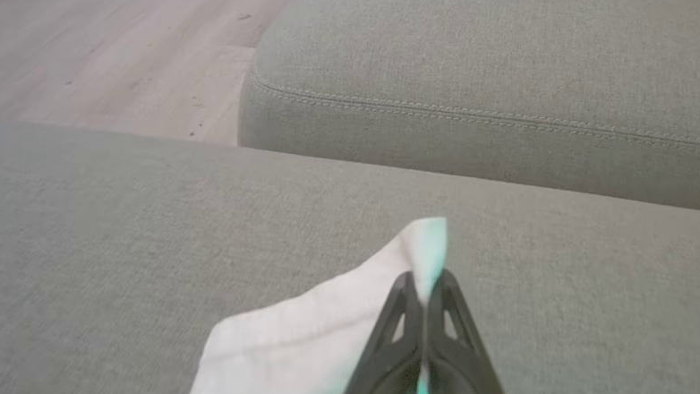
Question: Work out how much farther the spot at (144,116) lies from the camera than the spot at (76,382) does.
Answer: The spot at (144,116) is 83.7 cm farther back.

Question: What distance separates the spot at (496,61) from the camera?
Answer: 38.5 cm.

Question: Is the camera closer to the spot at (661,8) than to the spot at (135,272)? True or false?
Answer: False

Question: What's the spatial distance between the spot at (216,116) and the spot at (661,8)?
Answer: That's roughly 82.3 cm.

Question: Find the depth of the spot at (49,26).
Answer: Approximately 138.4 cm.

